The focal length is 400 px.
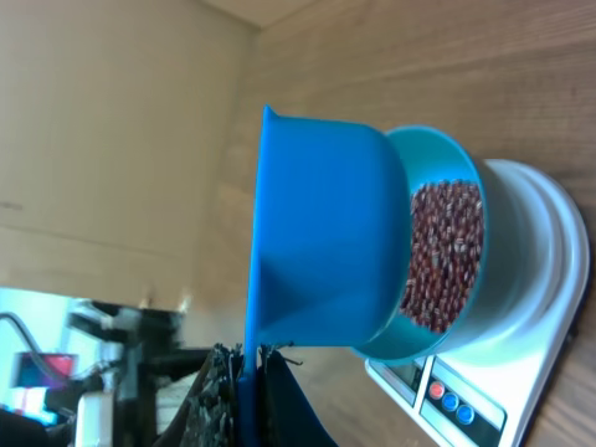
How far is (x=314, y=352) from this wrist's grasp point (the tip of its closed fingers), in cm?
43.7

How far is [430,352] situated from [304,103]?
20.59 inches

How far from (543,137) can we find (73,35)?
0.87 m

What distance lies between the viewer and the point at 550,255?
262 millimetres

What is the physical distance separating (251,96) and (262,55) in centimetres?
9.9

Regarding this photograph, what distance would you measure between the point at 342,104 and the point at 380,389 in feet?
1.24

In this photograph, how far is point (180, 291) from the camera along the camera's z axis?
109.0cm

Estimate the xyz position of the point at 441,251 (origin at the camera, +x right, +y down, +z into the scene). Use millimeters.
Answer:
(105, 21, 309)

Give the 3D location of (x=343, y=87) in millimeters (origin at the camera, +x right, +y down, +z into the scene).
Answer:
(64, -197, 591)

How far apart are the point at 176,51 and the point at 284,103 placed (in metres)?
0.33

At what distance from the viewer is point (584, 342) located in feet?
0.89

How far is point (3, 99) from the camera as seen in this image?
0.77m

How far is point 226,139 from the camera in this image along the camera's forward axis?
1.01 meters

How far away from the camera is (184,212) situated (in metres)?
1.03

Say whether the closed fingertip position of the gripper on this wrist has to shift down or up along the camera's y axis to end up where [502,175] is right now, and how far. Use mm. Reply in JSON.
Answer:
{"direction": "up", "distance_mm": 67}

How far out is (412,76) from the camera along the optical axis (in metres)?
0.46

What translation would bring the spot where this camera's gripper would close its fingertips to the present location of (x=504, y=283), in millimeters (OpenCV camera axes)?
(128, 0, 149)

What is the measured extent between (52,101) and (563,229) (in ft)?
3.01

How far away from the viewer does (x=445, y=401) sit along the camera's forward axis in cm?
32.2

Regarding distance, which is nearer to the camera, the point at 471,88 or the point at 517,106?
the point at 517,106

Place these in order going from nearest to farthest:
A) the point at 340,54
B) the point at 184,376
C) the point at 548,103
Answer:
1. the point at 548,103
2. the point at 184,376
3. the point at 340,54

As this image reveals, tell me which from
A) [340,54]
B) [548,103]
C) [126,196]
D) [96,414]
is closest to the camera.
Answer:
[96,414]

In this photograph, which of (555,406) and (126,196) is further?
(126,196)

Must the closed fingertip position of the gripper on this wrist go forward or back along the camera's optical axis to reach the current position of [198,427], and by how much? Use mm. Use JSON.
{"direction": "back", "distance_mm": 38}

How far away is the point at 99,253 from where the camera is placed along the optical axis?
960 millimetres

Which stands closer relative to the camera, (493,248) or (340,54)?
(493,248)

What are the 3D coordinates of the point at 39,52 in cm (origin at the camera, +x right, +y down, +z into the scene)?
(-53.3, -35.2, 77.2)
